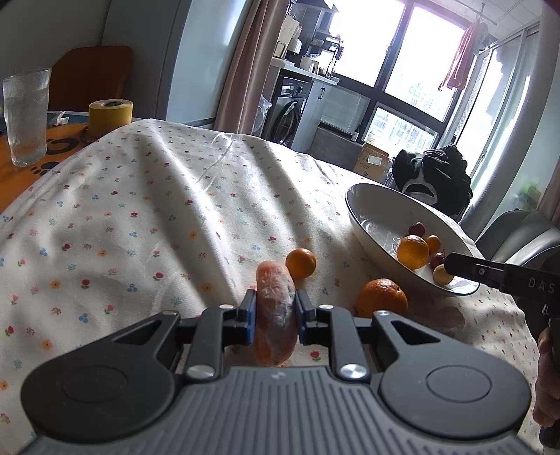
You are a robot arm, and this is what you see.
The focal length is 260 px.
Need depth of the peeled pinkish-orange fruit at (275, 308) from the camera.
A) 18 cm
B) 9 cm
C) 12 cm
C)
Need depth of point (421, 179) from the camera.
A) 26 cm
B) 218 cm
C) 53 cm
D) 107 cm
D)
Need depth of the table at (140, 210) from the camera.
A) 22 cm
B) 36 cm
A)
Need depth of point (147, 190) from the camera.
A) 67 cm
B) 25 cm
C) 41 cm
B)
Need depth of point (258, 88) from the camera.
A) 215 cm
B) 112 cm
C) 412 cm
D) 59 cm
B)
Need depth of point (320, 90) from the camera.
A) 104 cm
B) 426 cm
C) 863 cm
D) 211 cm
D)
